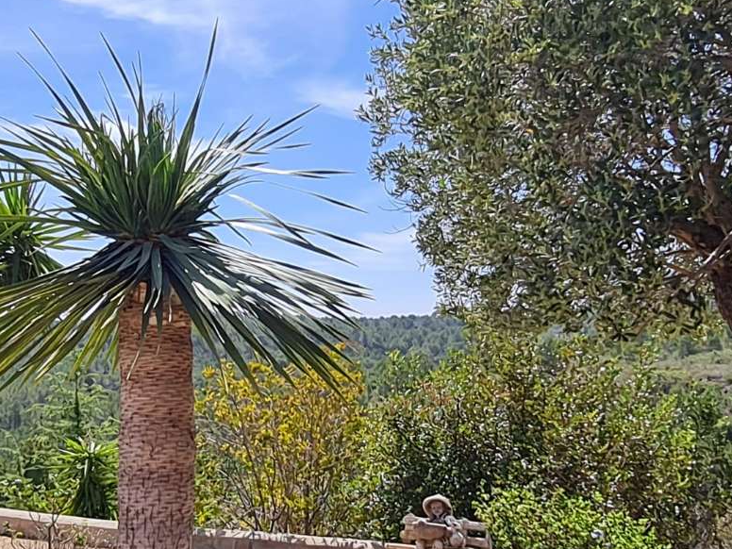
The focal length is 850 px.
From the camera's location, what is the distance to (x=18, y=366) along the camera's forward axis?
371 cm

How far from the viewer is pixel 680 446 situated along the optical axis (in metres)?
9.35

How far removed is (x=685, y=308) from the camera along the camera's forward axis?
493 centimetres

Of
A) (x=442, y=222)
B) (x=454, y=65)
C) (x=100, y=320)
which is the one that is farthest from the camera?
(x=442, y=222)

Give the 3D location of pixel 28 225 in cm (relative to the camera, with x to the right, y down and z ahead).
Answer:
(-201, -30, 490)

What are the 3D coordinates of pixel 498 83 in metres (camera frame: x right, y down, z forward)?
(0.64, -0.94, 4.50)

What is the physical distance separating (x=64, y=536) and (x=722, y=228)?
6.30 meters

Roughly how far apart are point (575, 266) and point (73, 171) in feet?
7.97

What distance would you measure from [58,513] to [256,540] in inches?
121

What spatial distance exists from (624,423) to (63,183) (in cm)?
729

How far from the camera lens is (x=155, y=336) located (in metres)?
3.89

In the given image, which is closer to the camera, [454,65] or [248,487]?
[454,65]

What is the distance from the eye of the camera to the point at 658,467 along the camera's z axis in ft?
30.2

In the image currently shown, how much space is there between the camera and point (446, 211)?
17.6 feet

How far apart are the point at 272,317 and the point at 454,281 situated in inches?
87.6

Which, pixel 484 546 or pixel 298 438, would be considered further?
pixel 298 438

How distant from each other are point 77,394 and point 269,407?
185 inches

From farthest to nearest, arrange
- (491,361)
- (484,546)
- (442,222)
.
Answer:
(491,361) > (484,546) > (442,222)

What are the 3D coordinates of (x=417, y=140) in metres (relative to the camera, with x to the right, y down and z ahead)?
(0.30, -0.81, 5.44)

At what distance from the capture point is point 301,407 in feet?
32.7

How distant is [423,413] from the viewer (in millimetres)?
9937

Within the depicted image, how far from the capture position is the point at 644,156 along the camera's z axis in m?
4.31

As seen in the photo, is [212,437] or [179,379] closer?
[179,379]
